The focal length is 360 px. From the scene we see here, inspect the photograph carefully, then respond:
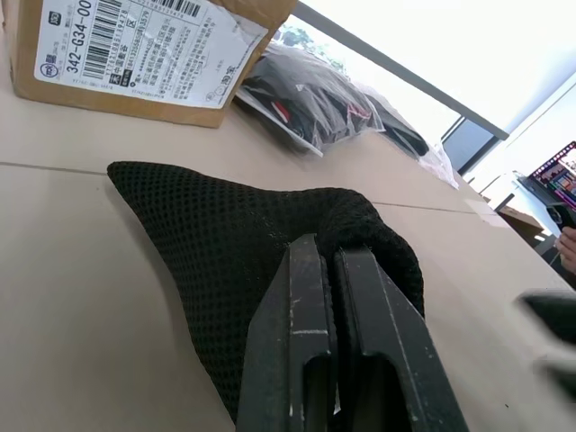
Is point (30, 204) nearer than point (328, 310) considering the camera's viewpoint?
No

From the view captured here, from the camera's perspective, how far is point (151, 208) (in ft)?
0.500

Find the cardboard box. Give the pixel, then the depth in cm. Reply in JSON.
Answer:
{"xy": [145, 45], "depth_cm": 20.1}

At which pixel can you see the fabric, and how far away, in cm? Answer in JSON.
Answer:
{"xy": [226, 251], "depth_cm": 12.7}

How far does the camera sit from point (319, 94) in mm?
334

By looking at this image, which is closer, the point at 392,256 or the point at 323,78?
the point at 392,256

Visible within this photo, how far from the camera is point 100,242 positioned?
0.158 metres

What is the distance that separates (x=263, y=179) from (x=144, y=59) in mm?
111

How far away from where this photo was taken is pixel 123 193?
16.7 centimetres

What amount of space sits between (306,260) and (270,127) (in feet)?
0.878

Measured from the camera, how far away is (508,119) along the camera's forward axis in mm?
1325

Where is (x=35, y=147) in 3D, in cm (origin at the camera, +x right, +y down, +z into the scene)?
(-12.6, -3.5, 17.5)

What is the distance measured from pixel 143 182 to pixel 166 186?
13 millimetres

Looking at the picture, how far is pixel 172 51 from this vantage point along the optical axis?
21.3cm

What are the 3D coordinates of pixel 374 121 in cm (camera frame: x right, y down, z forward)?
(10.8, -11.9, 44.1)

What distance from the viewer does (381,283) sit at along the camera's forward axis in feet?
0.227

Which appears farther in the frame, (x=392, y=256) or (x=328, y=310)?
(x=392, y=256)

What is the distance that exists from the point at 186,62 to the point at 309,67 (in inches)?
6.56

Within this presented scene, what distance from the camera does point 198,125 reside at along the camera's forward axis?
270mm
